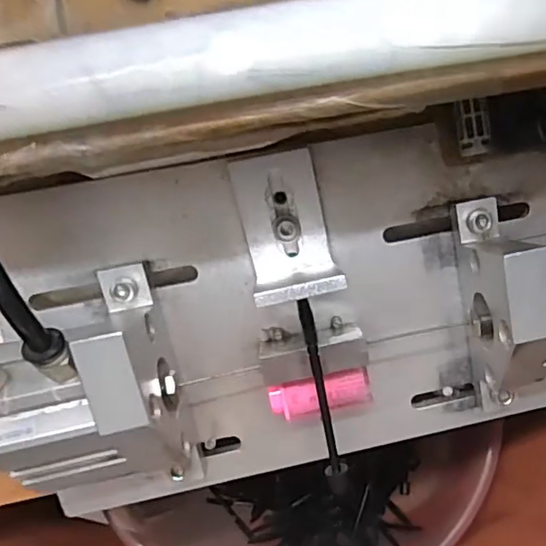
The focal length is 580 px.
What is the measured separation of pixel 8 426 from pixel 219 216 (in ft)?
0.403

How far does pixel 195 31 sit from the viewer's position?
192 mm

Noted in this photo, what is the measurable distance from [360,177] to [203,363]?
4.71 inches

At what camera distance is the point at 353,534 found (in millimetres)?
496

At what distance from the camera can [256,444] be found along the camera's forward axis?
0.297 meters

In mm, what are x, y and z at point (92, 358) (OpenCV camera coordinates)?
(-64, 33, 224)

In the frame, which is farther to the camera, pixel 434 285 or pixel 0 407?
pixel 434 285

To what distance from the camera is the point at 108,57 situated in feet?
0.638

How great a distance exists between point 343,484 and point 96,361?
13.74 inches

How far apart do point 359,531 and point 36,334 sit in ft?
1.249

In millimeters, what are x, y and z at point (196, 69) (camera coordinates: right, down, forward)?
(-21, -61, 192)

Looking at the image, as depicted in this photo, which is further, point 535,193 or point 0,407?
point 535,193

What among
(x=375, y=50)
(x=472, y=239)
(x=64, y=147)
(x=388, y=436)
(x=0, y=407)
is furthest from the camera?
(x=388, y=436)

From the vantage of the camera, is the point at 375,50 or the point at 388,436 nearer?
the point at 375,50

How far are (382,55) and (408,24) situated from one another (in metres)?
0.012

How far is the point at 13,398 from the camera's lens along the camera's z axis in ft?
0.781

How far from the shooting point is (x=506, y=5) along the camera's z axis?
18.4cm

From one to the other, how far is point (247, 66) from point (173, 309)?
0.135m

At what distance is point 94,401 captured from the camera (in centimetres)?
22.6

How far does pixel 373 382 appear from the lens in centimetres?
29.5

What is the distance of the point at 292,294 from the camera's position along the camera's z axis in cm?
22.7

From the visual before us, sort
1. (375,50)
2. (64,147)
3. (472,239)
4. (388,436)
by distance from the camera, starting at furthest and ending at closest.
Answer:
(388,436)
(472,239)
(64,147)
(375,50)

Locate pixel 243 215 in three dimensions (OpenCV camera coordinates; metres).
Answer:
(-0.012, -0.025, 0.280)
